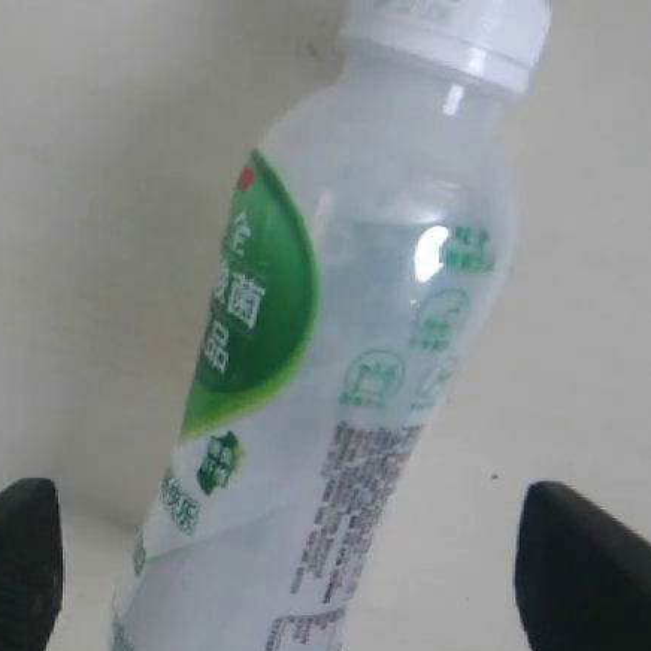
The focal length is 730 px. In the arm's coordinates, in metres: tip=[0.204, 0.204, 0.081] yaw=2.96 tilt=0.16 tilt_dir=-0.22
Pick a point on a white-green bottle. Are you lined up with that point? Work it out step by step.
White-green bottle: at (366, 374)
Where the gripper would land: (318, 437)
Offset right in the picture ~ 0.009 m
Offset up in the picture ~ 0.015 m
Picture right, in the arm's axes = (cos(yaw), sin(yaw)) = (cos(2.96), sin(2.96)) = (-0.984, 0.181)
Picture up, in the arm's axes = (-sin(yaw), cos(yaw)) = (-0.181, -0.984)
Move = offset right * picture right + offset up * picture up = 0.009 * (-0.984, 0.181) + 0.015 * (-0.181, -0.984) = (-0.012, -0.013) m
Target = tip + move = (0.204, 0.204) + (-0.012, -0.013) = (0.192, 0.191) m
Length of the move = sqrt((-0.012)**2 + (-0.013)**2) = 0.018 m
Lined up (within 0.02 m)? 0.018 < 0.02, so yes
